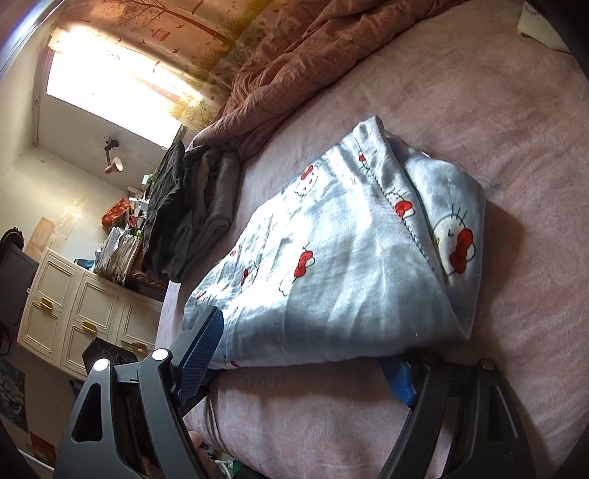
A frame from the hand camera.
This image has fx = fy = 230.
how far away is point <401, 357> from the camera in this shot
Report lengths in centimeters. 7.6
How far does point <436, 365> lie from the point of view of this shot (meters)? 0.064
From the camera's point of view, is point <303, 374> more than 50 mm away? yep
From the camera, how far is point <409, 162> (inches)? 3.9
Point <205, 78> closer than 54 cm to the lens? nope
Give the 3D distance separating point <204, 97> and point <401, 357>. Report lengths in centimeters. 147.2
